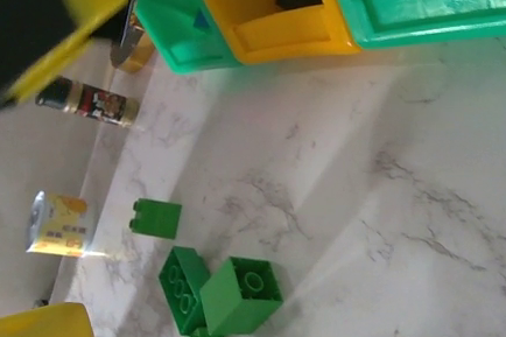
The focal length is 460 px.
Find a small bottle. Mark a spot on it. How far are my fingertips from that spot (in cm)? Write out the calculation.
Where the fingertips would meet: pixel (317, 330), depth ≈ 9.3 cm
Small bottle: pixel (87, 100), depth ≈ 52.5 cm
Forward = object depth − fingertip depth = 52.5 − 9.3 = 43.2 cm
Right of the fingertips ≈ -26.1 cm
Down from the fingertips ≈ -9.7 cm
Distance = √(forward² + right² + down²) = √(43.2² + (-26.1)² + (-9.7)²) = 51.4 cm
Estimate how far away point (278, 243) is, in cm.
30.1
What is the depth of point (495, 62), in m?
0.21
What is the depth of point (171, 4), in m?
0.41
